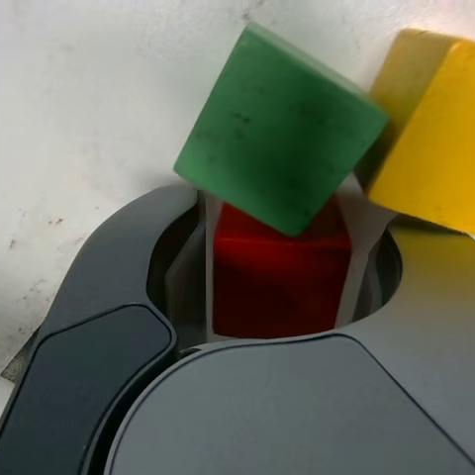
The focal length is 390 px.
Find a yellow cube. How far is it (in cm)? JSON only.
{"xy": [441, 86], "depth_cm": 7.7}
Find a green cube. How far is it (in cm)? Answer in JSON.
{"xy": [285, 126], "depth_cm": 8.6}
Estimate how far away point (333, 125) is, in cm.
8.4
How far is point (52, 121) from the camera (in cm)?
14.4
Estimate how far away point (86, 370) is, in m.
0.065
